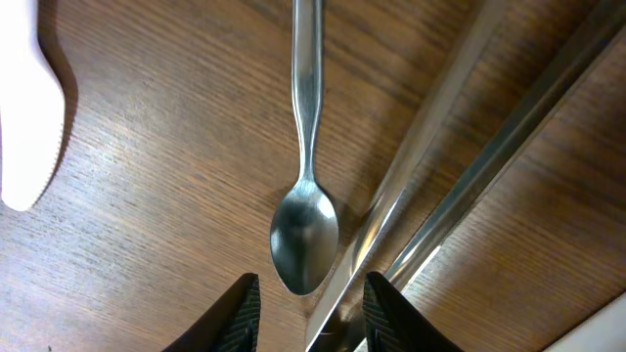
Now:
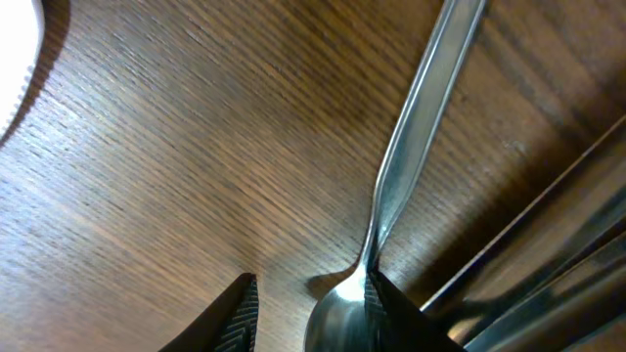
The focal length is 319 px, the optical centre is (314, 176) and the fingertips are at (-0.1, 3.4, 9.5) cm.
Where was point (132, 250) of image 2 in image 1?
[147, 233]
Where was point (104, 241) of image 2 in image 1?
[128, 229]
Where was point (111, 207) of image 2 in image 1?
[128, 205]
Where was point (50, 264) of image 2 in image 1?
[99, 252]
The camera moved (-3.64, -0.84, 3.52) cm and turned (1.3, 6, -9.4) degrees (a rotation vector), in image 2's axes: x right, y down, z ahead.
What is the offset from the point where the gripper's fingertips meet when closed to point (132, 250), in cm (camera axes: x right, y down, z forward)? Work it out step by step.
Match in image 1: (147, 233)
Lens distortion: small
With the camera's turn undone = (147, 233) rotated by (-1.3, -6, 9.4) degrees = (93, 212)
Parallax in x = 93 − 132 = -39 px
Pixels from centre = 93 − 314 = -221 px
Depth = (focal length × move right − pixels from centre × move ahead) / parallax = (319 × (-3.64) − (-221) × 3.52) / (-39) = (-1161.16 − (-777.92)) / (-39) = -383.24 / (-39) = 9.8 cm
Right of the camera = (x − centre x) × depth / focal length = (132 − 314) × 9.8 / 319 = -5.6 cm
Down from the camera = (y − centre y) × depth / focal length = (250 − 176) × 9.8 / 319 = 2.3 cm
Offset = (right, down, depth) − fingertips = (-5.6, 2.3, 9.8) − (-0.1, 3.4, 9.5) = (-5.5, -1.1, 0.3) cm
Is that point where the fingertips would close? no
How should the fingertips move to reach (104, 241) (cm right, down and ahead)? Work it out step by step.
Match in image 1: (128, 229)
Lens distortion: small
With the camera's turn undone = (128, 229) rotated by (-1.3, -6, 9.4) degrees = (72, 204)
Parallax in y = 204 − 241 = -37 px
Pixels from centre = 204 − 176 = 28 px
Depth = (focal length × move down − pixels from centre × move ahead) / parallax = (319 × (-0.84) − 28 × 3.52) / (-37) = (-267.96 − 98.56) / (-37) = -366.52 / (-37) = 9.9 cm
Right of the camera = (x − centre x) × depth / focal length = (104 − 314) × 9.9 / 319 = -6.5 cm
Down from the camera = (y − centre y) × depth / focal length = (241 − 176) × 9.9 / 319 = 2.0 cm
Offset = (right, down, depth) − fingertips = (-6.5, 2.0, 9.9) − (-0.1, 3.4, 9.5) = (-6.4, -1.4, 0.4) cm
Is that point where the fingertips would close? no
